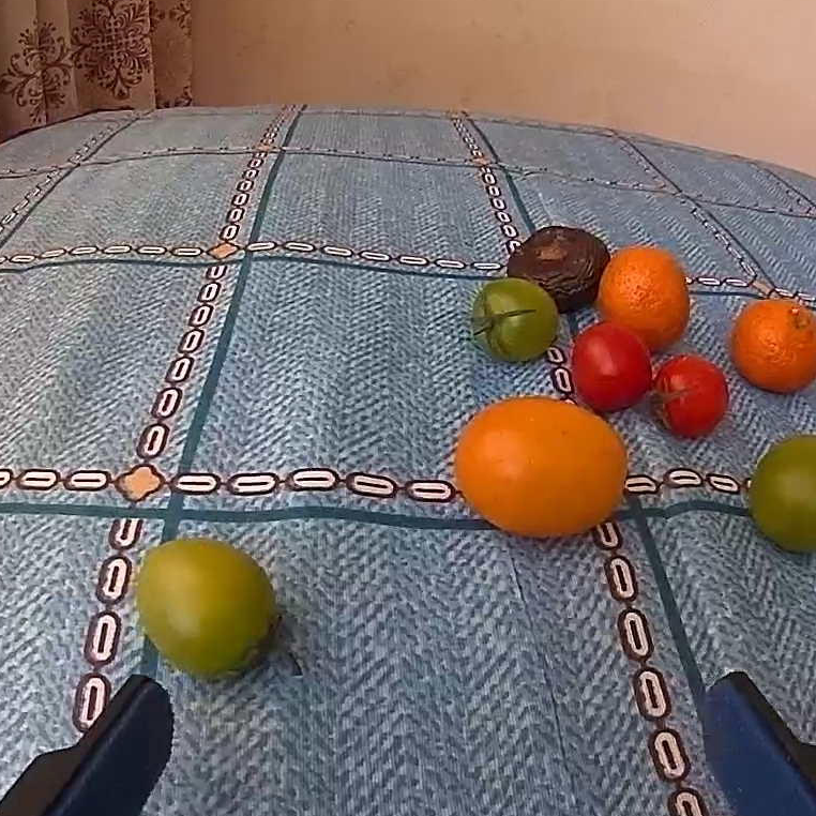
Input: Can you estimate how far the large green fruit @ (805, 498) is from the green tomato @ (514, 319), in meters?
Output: ~0.108m.
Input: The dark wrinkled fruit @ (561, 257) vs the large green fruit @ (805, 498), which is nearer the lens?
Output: The large green fruit.
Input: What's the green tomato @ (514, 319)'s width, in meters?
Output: ~0.029m.
